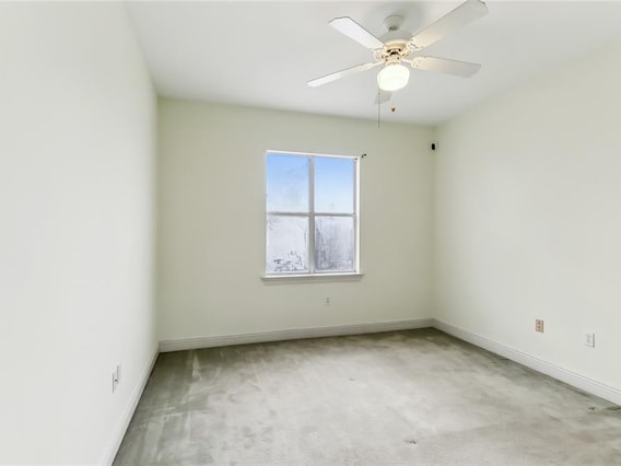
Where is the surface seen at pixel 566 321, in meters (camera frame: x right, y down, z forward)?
(2.18, 0.75, 2.82)

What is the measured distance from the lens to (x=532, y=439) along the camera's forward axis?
2014 mm

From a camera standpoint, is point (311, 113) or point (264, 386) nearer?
point (264, 386)

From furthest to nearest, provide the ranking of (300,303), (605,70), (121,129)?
(300,303)
(605,70)
(121,129)

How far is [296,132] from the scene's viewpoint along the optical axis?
3850mm

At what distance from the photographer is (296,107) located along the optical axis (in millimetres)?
3672

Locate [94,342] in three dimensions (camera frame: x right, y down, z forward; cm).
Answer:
(-102, 52, 147)

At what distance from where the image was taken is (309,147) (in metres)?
3.90

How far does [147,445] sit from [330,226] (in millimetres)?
2886

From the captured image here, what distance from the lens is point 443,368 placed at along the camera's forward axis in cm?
307

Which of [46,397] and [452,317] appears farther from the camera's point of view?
[452,317]

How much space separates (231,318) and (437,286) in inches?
108

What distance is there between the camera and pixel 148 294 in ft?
9.30

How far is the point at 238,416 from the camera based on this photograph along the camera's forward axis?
7.17ft

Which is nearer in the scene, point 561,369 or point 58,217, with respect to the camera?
point 58,217

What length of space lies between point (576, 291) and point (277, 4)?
3.17 meters

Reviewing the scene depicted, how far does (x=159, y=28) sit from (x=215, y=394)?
2.73m

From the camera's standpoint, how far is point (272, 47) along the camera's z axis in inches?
96.3

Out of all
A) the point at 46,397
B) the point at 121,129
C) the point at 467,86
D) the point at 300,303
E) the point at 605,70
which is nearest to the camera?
the point at 46,397

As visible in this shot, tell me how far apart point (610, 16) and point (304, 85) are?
2245 millimetres

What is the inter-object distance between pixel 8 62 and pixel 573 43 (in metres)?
3.40

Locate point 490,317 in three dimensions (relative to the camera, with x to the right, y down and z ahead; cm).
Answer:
(195, 92, 357)

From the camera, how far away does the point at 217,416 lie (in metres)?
2.18
